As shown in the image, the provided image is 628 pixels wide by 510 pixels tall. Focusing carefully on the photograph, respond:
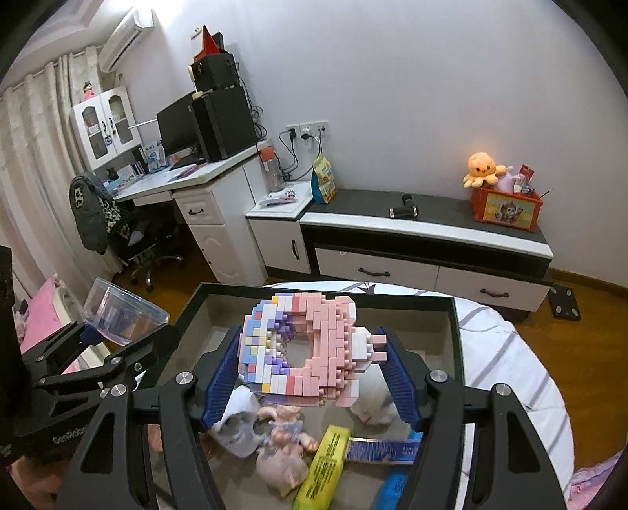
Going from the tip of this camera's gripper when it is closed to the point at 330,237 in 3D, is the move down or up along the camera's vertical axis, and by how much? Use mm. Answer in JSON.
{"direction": "up", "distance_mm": 179}

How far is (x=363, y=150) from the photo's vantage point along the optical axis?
1097 millimetres

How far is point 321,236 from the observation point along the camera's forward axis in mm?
1110

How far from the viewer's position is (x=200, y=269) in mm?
1667

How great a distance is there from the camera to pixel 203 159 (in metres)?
1.200

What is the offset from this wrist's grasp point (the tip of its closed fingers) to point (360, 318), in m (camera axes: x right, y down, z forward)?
(0.049, 0.012, 0.105)

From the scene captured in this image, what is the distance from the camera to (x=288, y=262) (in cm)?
131.3

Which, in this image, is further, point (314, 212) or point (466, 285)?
point (314, 212)

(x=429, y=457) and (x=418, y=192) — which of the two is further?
(x=418, y=192)

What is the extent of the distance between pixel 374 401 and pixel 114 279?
8.788 ft

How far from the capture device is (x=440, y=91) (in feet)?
2.406

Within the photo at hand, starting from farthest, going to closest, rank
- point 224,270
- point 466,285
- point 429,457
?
point 224,270
point 466,285
point 429,457

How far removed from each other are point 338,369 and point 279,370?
0.077 feet

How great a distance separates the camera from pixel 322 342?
0.311ft

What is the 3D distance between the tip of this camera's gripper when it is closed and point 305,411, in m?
0.112

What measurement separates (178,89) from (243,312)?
183.3cm

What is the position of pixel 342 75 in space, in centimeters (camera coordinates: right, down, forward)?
(15.7, -91.4, 86.3)

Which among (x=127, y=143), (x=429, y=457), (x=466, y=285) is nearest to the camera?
(x=429, y=457)

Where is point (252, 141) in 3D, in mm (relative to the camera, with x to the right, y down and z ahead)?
(-312, -701, 1180)

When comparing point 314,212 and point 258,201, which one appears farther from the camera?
point 258,201

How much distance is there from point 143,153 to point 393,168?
218.6 centimetres

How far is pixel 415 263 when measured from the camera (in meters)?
0.958

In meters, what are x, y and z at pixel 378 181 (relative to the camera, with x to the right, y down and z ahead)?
(0.360, -0.456, 1.174)

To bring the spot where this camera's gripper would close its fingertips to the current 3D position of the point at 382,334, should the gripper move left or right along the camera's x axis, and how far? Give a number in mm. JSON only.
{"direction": "right", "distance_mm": 33}

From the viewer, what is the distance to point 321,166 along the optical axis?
1.113 metres

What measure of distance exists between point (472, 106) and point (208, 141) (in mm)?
1273

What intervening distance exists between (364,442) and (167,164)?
220.3 centimetres
